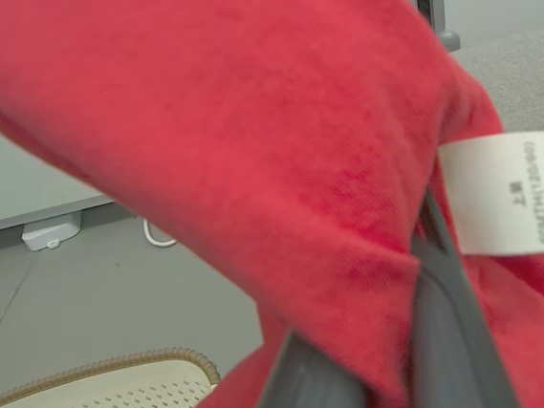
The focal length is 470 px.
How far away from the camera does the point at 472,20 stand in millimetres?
685

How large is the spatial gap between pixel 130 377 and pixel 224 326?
0.19m

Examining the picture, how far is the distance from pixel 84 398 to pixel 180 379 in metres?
0.10

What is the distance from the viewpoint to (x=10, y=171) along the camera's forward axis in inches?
35.02

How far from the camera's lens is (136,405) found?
22.48 inches

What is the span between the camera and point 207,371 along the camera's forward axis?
0.48 meters

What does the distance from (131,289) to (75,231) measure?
227 mm

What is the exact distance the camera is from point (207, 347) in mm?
709

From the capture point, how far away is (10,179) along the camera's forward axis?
0.90 m

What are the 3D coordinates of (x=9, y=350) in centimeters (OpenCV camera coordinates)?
(-38.6, 21.6, 82.8)

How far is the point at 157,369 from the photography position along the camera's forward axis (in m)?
0.54

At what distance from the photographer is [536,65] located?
36.1 centimetres

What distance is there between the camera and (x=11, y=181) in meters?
0.90

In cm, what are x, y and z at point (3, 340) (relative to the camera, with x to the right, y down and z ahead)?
(-40.3, 20.6, 84.8)

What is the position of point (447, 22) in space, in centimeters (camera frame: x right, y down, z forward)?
(27.6, -29.4, 69.3)
